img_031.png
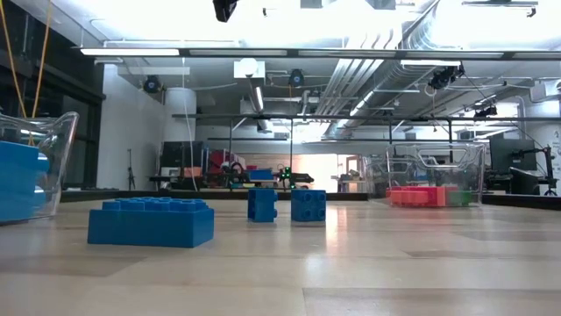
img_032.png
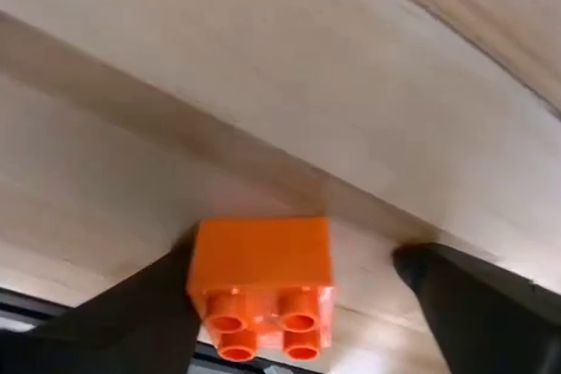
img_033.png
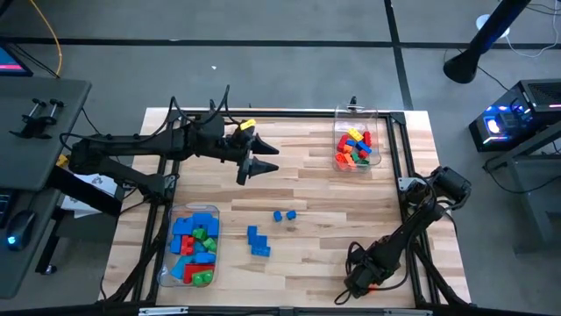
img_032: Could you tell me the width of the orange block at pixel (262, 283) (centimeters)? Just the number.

2.9

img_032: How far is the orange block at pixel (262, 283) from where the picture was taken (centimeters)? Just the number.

7.6

